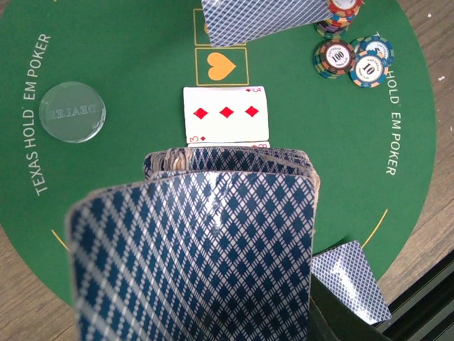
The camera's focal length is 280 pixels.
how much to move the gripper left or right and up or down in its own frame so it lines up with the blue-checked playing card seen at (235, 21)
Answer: 0.1in right, 3.4in up
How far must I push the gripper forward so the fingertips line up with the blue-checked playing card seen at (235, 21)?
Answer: 5.5in
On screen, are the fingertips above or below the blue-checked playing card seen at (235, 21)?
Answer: below
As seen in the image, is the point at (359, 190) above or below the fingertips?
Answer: above
